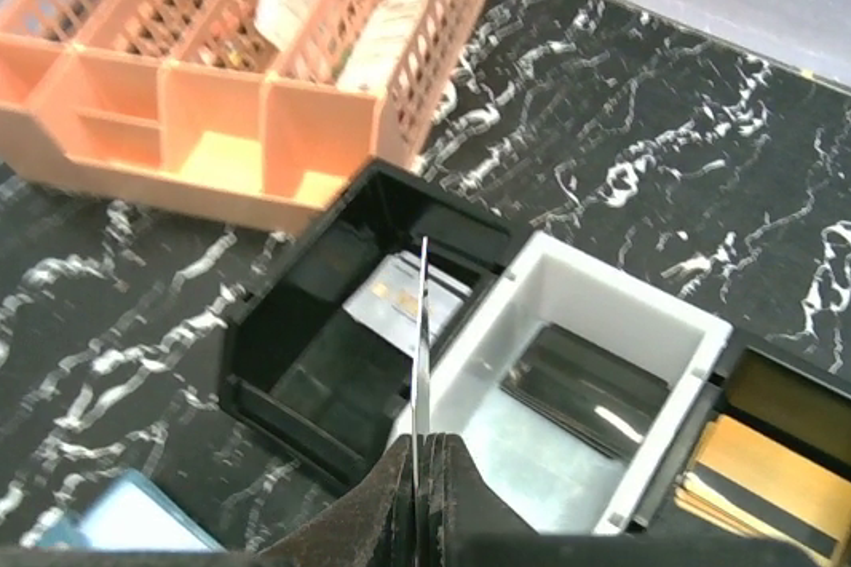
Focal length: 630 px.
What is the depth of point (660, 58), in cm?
52.5
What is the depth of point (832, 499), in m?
0.354
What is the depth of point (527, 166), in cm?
48.5
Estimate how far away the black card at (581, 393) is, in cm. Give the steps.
Real size ≈ 5.9 cm
Endpoints: (561, 429), (606, 351)
Size in pixels = √((606 − 561)² + (429 − 351)²) = 90 px
Distance = focal length × real size ÷ size in pixels = 630 × 5.9 ÷ 90 = 41.3 cm
